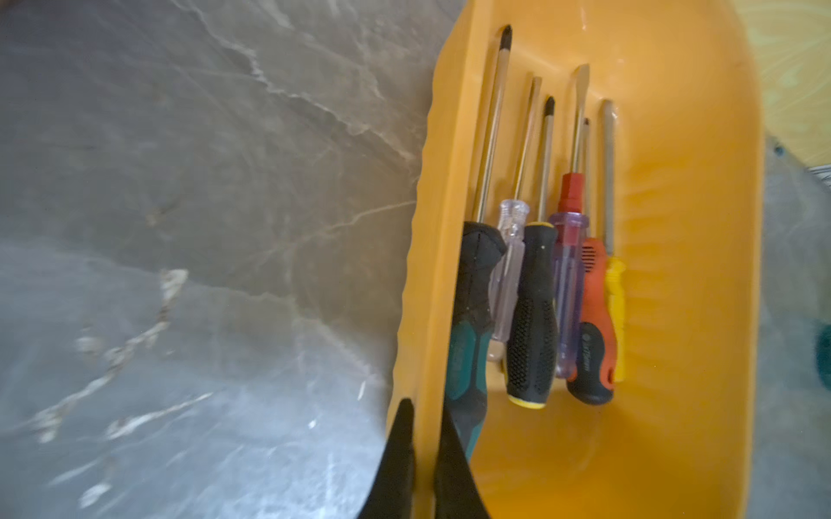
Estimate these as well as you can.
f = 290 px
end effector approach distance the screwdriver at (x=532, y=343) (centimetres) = 4
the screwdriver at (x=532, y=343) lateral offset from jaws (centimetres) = 6 to the right
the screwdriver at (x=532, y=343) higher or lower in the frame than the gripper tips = higher
